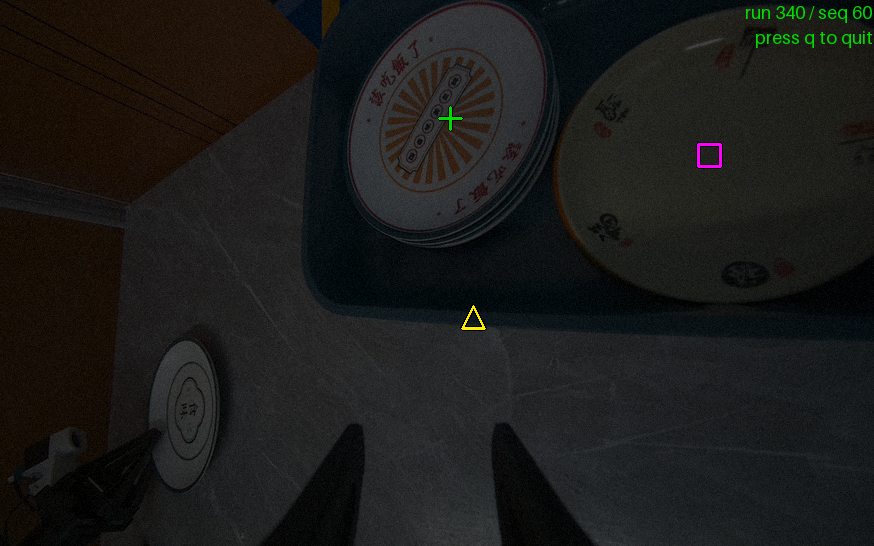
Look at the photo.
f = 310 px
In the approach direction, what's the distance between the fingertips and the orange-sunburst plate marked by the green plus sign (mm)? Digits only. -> 199
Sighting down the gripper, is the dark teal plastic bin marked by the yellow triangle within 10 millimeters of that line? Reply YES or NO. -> NO
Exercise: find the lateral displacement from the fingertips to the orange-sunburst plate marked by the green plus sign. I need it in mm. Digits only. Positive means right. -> +21
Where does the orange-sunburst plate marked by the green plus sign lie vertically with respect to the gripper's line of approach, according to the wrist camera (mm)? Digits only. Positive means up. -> +75
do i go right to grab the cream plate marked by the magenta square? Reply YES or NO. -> YES
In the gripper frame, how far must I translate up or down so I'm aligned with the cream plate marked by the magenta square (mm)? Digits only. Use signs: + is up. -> +60
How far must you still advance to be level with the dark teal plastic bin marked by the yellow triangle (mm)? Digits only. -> 79
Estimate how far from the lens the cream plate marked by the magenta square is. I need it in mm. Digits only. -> 178
